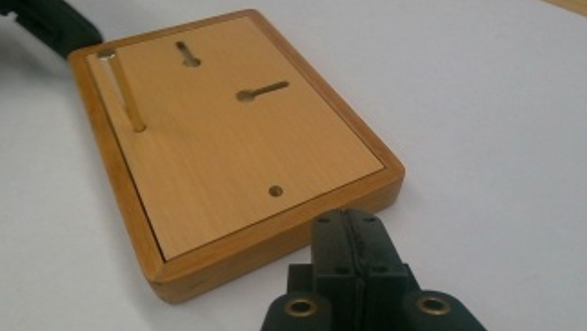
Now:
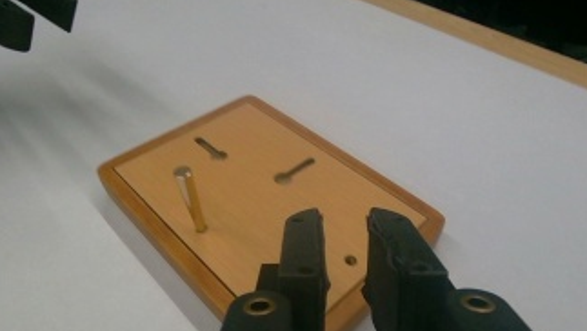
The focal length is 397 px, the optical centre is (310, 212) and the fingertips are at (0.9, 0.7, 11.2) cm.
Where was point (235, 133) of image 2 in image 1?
[219, 44]
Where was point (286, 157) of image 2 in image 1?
[260, 76]
